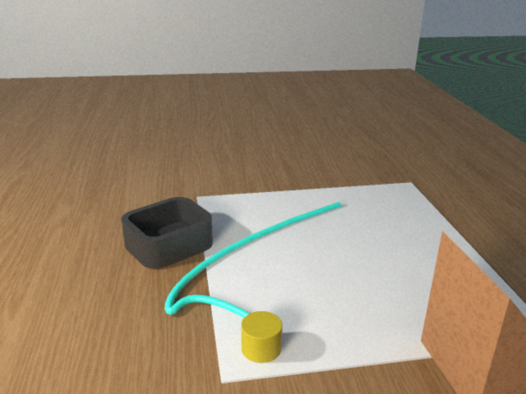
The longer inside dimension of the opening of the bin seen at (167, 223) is 7.0 centimetres.
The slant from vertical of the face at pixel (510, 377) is 0 degrees.
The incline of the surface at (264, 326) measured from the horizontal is 0 degrees.
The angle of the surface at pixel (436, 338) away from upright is 0 degrees.
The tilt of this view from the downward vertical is 62 degrees.
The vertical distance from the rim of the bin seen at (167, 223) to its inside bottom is 2.7 centimetres.
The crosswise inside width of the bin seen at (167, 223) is 5.8 centimetres.
